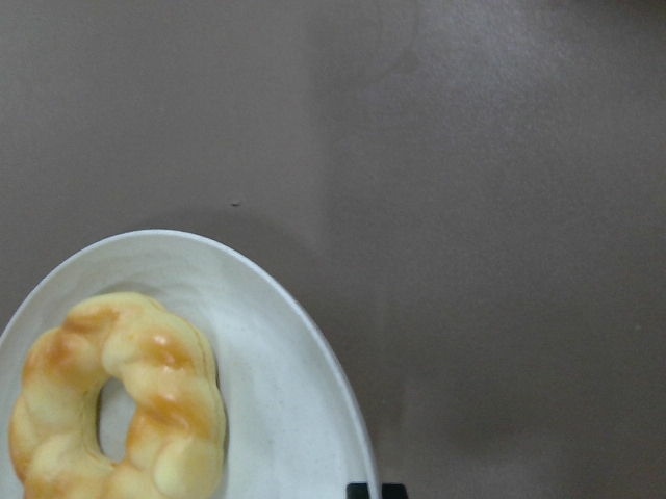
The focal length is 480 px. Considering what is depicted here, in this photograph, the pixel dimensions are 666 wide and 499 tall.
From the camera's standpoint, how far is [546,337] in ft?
0.580

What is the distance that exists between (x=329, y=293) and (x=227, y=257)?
44mm

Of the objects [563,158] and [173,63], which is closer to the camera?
[563,158]

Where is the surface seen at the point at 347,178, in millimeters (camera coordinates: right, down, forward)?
(5, -30, 204)

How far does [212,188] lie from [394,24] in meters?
0.108

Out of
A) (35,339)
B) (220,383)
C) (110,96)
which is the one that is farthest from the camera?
(110,96)

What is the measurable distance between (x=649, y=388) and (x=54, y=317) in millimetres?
240

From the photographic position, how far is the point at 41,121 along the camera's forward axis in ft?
0.825

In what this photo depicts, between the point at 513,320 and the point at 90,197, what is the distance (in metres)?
0.203

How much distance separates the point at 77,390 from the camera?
7.64 inches

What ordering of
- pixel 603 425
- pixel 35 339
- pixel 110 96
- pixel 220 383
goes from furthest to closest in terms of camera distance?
pixel 110 96
pixel 35 339
pixel 220 383
pixel 603 425

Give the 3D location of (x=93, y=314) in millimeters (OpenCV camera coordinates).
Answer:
(-95, 26, 189)

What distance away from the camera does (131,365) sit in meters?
0.181

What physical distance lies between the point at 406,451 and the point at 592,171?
127 mm

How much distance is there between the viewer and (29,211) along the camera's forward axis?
0.245 metres

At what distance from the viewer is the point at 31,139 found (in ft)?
0.825

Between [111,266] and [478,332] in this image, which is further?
[111,266]

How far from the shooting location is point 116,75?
9.56 inches

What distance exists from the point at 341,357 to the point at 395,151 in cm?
8.8

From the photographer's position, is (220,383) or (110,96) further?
(110,96)

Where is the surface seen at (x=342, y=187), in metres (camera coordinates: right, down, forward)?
(0.004, -0.026, 0.204)

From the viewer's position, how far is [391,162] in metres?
0.200

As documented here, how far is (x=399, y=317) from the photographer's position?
0.627 feet
